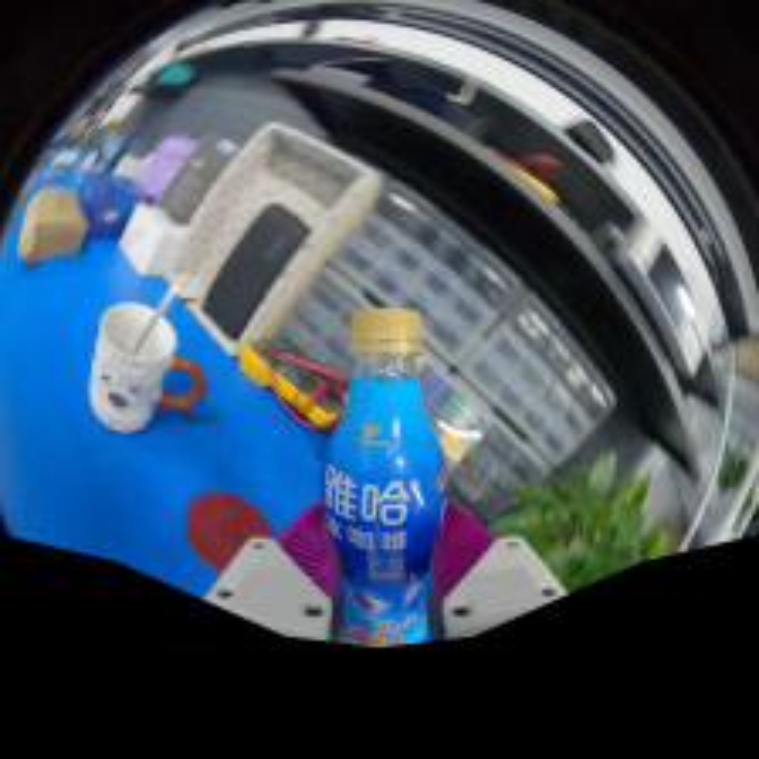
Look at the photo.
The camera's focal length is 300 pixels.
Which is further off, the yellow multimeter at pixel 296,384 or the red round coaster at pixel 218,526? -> The yellow multimeter sits farther back.
